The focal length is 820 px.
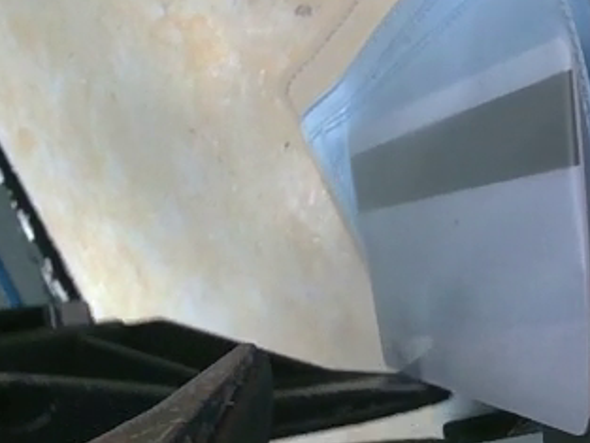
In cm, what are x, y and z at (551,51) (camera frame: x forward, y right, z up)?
(11.7, 3.8, 2.5)

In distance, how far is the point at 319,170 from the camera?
0.21 metres

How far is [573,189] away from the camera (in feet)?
0.37

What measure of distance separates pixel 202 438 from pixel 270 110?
0.416ft

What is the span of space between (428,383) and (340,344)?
63mm

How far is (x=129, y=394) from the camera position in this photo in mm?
152

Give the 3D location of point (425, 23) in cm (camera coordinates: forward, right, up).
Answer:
(15.2, 2.5, 3.7)

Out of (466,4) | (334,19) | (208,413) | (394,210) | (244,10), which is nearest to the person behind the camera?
(208,413)

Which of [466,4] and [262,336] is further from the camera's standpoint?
[262,336]

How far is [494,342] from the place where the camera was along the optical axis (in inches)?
5.12

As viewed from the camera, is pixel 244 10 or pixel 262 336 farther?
pixel 262 336

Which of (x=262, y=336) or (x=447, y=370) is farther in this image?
(x=262, y=336)

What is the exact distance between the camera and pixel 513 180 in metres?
0.12

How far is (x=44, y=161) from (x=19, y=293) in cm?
10.8

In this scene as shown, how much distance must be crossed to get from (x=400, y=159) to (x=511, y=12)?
0.04 meters

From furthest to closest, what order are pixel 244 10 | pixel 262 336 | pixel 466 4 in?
pixel 262 336 > pixel 244 10 > pixel 466 4

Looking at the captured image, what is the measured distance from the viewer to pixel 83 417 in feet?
0.49

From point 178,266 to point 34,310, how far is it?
95 mm

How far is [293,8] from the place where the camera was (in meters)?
0.20

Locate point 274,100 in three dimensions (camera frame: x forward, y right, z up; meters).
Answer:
(0.215, -0.004, 0.031)

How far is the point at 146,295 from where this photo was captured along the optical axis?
32.3 cm

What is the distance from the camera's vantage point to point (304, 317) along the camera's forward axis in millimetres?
235

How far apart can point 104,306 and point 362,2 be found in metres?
0.22
